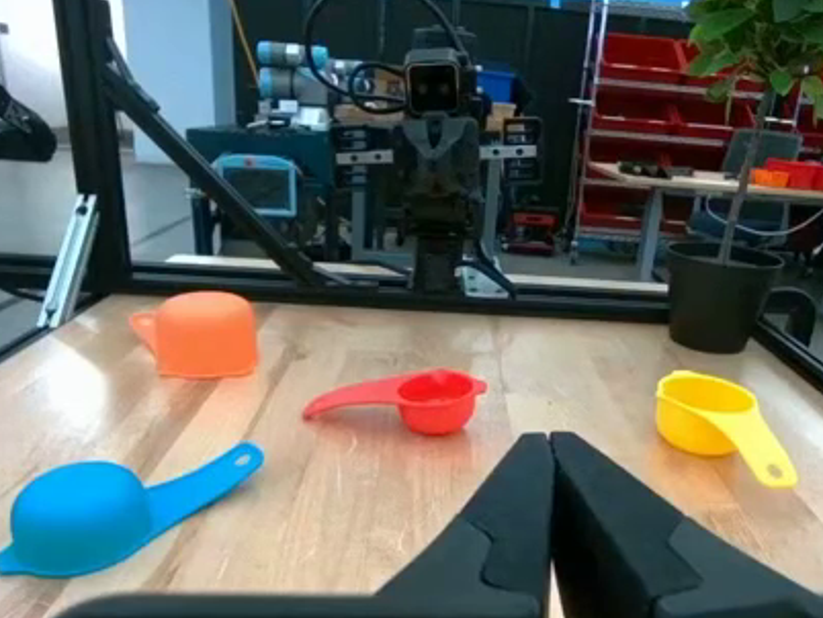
Prompt: Does reaching the yellow cup mean moving the hand left or right?
Response: Right

Prompt: How far does the yellow cup lie from the point of view of this shot in mm?
Response: ~453 millimetres

